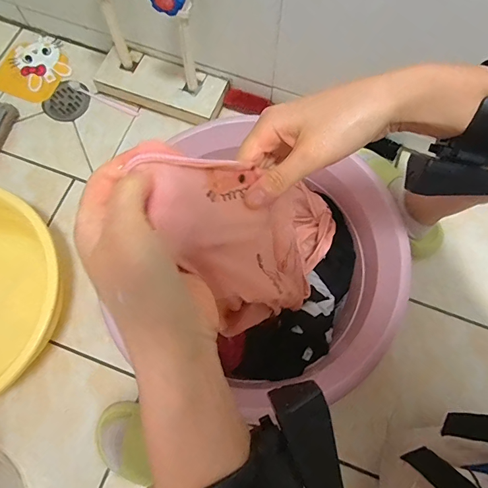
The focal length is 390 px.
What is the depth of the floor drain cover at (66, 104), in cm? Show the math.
Opposite edges: (42, 102), (90, 102)
Physical size ≈ 10.8 cm
Size in the image = 90 - 42 = 48 px
Depth = focal length × physical size / size in the image = 390 × 10.8 / 48 = 87.8 cm
